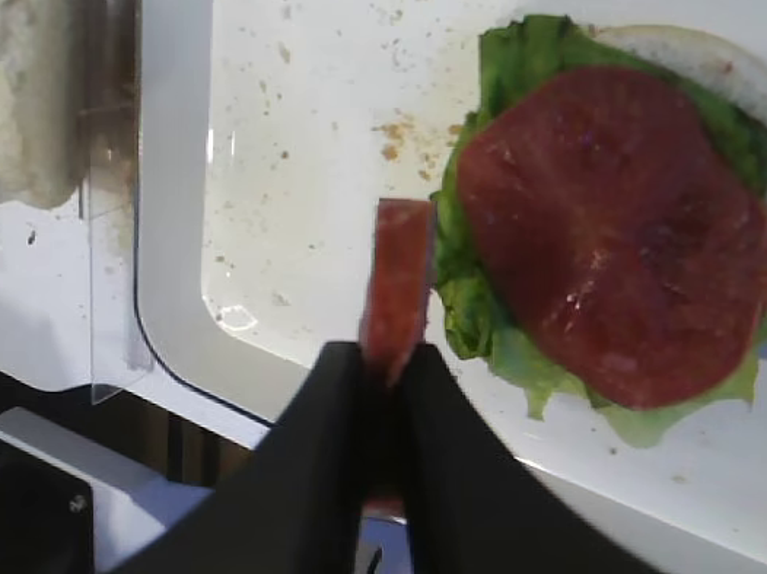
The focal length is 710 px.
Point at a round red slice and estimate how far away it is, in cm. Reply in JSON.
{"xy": [623, 245], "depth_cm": 16.7}
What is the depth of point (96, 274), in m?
0.30
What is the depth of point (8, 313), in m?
0.35
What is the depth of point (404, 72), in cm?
21.4
